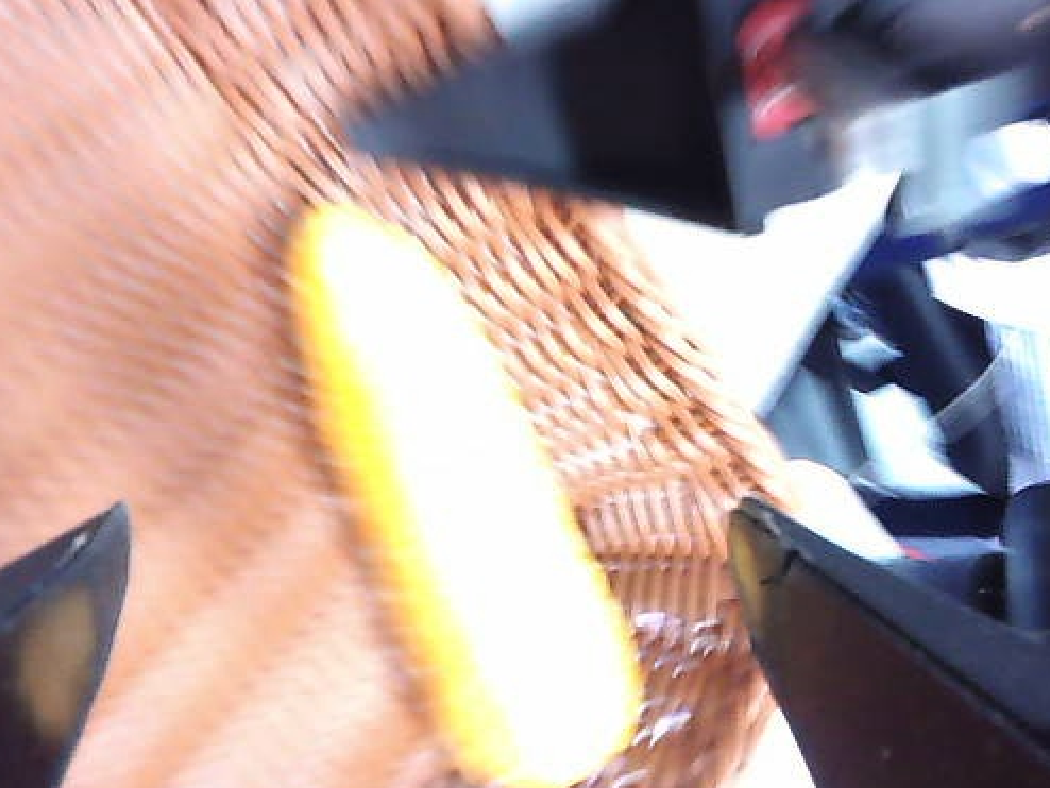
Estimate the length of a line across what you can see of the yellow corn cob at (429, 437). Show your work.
True span ≈ 16.4 cm
Edge pixels: (330, 206), (576, 780)
Apparent span = √((576 − 330)² + (780 − 206)²) = 624 px
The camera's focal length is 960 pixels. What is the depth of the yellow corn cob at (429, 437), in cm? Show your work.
Depth = focal length × true span ÷ apparent span = 960 × 16.4 ÷ 624 = 25.2 cm
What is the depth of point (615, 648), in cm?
26.8
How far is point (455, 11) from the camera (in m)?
0.228
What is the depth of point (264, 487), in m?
0.253
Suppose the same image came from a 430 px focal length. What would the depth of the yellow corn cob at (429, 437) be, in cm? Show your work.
Depth = focal length × true span ÷ apparent span = 430 × 16.4 ÷ 624 = 11.3 cm
